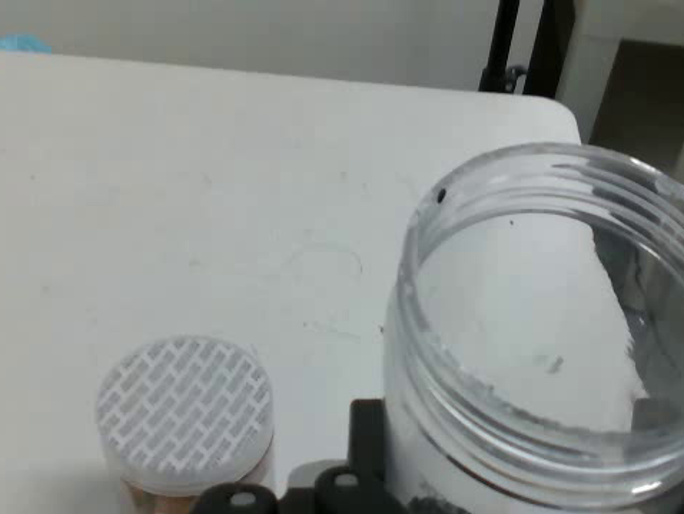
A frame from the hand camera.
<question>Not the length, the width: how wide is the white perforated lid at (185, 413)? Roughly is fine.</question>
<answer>6cm.</answer>
